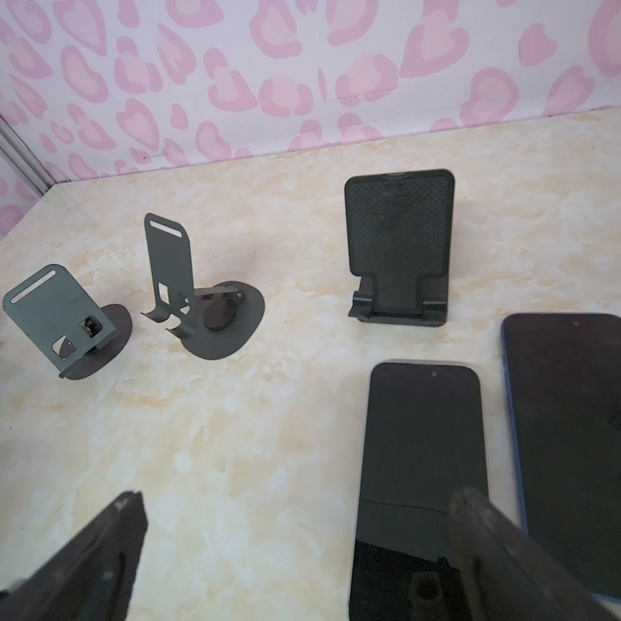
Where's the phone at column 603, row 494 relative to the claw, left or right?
Right

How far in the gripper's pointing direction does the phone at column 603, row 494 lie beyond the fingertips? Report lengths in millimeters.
55mm

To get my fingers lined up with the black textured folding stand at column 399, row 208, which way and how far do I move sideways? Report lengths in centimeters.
Right by 7.1cm

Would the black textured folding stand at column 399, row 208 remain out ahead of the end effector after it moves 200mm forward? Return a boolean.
False

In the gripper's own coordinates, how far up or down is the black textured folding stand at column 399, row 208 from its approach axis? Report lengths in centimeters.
Up by 4.2cm

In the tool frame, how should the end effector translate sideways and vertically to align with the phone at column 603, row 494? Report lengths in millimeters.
Right by 158mm; down by 69mm

